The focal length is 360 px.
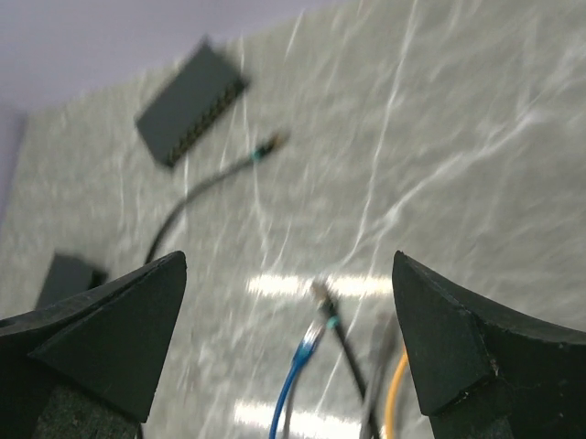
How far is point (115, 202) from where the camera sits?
530mm

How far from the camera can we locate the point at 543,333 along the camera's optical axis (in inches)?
2.69

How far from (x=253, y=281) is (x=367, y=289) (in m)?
0.127

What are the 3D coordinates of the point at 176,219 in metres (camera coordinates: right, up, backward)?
(-0.159, -0.002, -0.464)

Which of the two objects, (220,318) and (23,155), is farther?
(23,155)

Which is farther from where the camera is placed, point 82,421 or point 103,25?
point 103,25

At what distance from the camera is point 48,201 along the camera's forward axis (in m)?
0.619

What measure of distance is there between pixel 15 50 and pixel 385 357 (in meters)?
0.688

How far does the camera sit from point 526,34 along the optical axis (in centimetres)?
32.0

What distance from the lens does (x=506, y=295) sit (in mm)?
279

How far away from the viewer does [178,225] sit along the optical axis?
18.13 inches

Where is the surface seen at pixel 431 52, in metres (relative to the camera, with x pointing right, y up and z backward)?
(0.132, 0.165, -0.357)

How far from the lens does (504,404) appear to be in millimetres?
67

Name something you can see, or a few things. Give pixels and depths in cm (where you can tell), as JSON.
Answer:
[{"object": "thin orange-yellow cable", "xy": [390, 406]}, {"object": "small dark-grey box", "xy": [190, 102], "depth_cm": 46.8}, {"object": "switch port", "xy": [209, 120], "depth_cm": 46.3}]

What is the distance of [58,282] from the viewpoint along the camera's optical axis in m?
0.507

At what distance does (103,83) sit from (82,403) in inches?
26.59

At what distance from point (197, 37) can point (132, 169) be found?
21.3cm

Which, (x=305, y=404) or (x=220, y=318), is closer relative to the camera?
(x=305, y=404)
